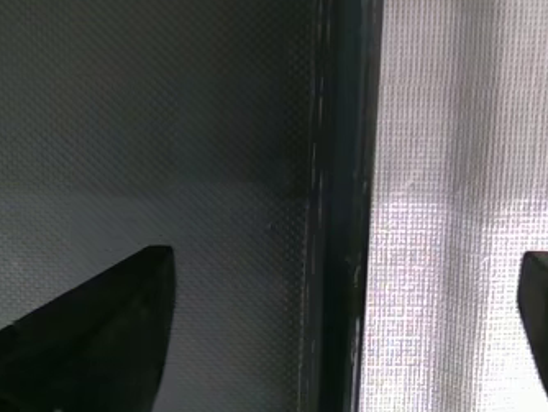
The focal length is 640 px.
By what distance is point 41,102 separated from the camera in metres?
0.129

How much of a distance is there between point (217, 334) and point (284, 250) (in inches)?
0.93

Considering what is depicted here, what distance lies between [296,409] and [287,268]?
3.2 cm

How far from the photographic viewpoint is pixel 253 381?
0.140 metres

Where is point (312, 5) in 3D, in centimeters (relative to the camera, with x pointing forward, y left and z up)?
(11.9, -0.7, 3.8)

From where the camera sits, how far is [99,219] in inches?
5.28

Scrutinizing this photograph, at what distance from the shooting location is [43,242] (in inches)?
5.37

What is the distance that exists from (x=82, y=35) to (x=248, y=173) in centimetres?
4.3

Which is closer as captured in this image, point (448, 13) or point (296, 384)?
point (448, 13)

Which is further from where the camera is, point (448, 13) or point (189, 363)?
point (189, 363)

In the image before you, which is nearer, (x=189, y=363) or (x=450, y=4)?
(x=450, y=4)

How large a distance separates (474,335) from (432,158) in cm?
3.9

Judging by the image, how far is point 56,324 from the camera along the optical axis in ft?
0.252

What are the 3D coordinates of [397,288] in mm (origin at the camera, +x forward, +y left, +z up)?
(133, -26, -17)

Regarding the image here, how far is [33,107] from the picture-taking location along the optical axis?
5.10 inches

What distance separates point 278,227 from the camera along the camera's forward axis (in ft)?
0.429

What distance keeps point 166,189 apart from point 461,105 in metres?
0.061

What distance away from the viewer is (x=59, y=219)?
13.5 cm

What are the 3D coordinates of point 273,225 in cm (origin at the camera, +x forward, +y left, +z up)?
(13.1, 0.0, -0.4)

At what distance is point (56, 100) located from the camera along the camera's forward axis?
129mm

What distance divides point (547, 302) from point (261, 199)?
5.7 cm
